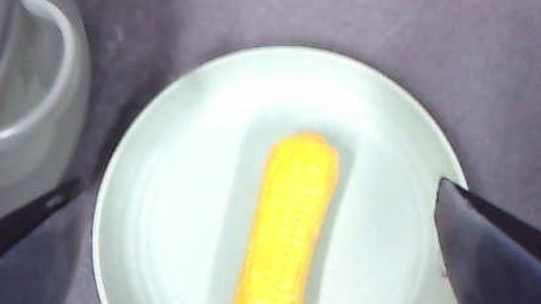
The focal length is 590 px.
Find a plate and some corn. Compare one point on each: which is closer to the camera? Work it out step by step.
Plate: pixel (180, 185), depth ≈ 34.5 cm
Corn: pixel (302, 167), depth ≈ 30.6 cm
Depths: 30.6 < 34.5
Closer: corn
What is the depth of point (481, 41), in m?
0.371
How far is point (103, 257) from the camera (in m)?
0.316
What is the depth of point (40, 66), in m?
0.275
